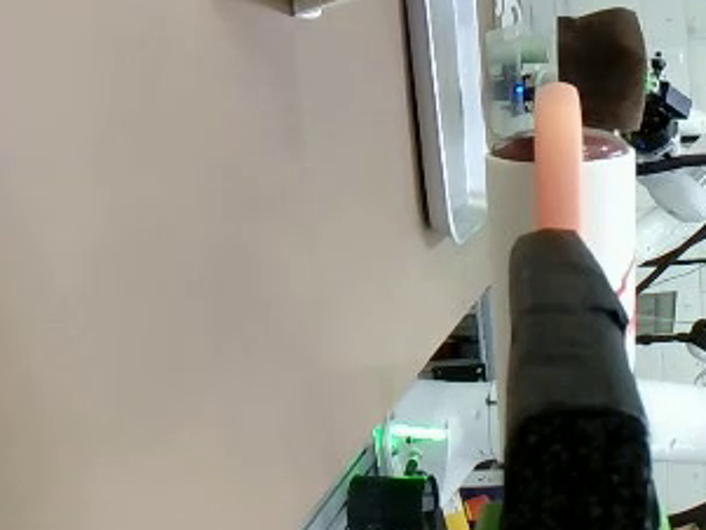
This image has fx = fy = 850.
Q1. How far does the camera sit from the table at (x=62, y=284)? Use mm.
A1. 334

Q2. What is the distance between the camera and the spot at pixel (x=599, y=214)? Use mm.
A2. 208

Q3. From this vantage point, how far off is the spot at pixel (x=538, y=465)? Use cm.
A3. 10.8

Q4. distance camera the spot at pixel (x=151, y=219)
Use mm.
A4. 400

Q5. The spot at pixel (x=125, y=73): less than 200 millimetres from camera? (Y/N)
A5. N.

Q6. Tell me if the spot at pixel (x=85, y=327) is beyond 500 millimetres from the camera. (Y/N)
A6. N.

